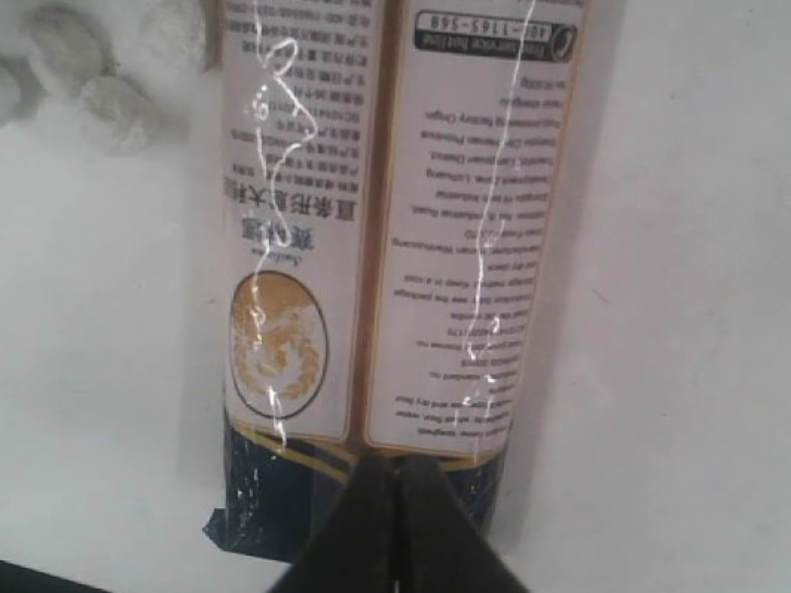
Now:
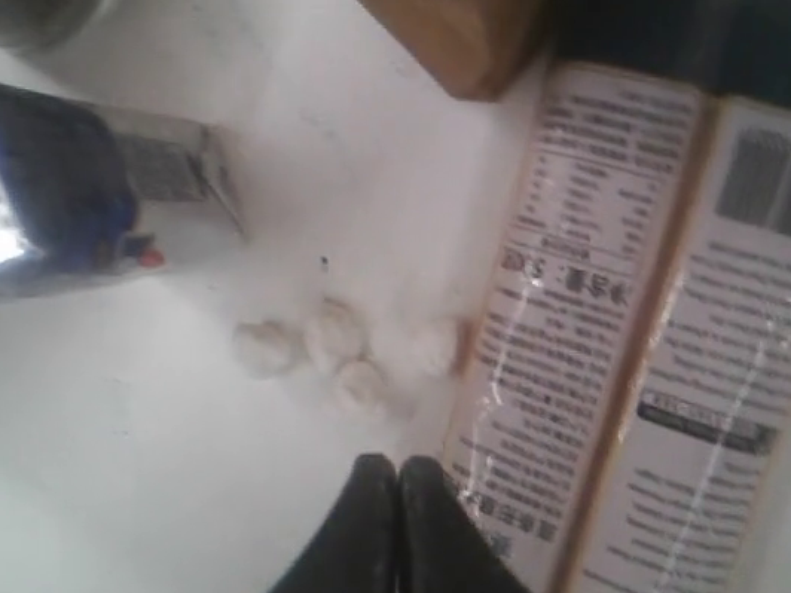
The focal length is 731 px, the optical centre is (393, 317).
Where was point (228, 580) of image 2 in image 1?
[54, 364]
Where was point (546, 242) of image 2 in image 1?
out of view
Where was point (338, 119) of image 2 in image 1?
out of view
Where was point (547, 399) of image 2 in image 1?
[312, 54]
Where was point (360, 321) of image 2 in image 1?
[89, 25]
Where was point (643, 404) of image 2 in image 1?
[419, 32]
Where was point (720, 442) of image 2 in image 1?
[512, 55]
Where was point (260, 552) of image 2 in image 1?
[77, 326]
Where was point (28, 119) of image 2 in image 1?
out of view
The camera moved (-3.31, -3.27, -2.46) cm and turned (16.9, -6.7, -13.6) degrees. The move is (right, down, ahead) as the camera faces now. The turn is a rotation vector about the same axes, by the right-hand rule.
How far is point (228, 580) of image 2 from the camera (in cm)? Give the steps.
Same point in image 1: (54, 364)
Lens distortion: small
Corrected for the turn = (54, 364) rotated by (-16.9, 6.7, 13.6) degrees = (112, 508)
Shift in x = 112 - 228 = -116 px
Pixels from centre = 112 - 393 = -281 px
Depth = (focal length * move right - pixels from centre * move ahead) / shift = (731 * (-3.31) - (-281) * (-2.46)) / (-116) = (-2419.61 - 691.26) / (-116) = -3110.87 / (-116) = 26.8 cm
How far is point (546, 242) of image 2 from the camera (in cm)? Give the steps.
Same point in image 1: out of view, so can't triangulate
Depth ~ 20.8 cm
